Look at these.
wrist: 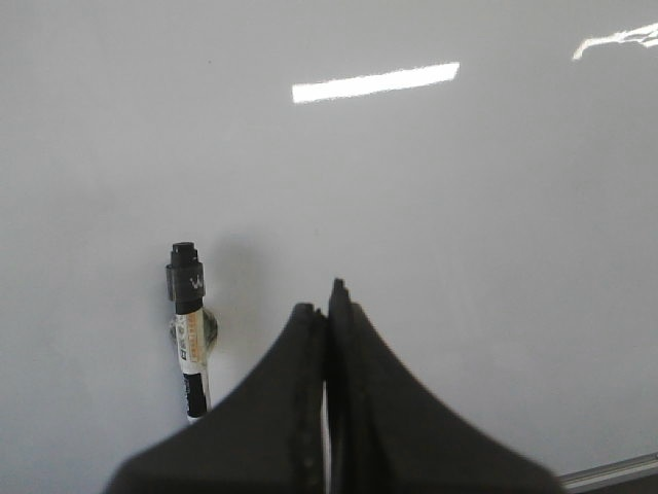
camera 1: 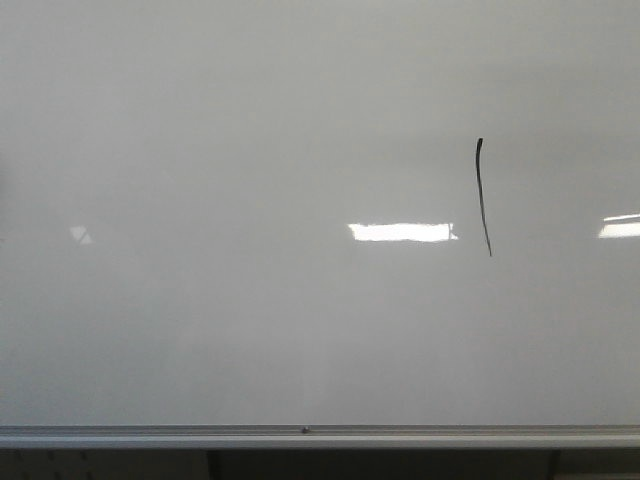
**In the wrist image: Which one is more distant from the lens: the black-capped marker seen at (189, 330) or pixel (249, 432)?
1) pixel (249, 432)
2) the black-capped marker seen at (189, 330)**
2)

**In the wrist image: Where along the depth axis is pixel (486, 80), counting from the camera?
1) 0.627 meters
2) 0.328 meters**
2)

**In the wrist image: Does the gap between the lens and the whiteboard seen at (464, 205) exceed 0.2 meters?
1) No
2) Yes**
2)

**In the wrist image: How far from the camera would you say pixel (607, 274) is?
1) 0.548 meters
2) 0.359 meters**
2)

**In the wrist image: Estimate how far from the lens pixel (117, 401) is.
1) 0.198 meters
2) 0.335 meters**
2)

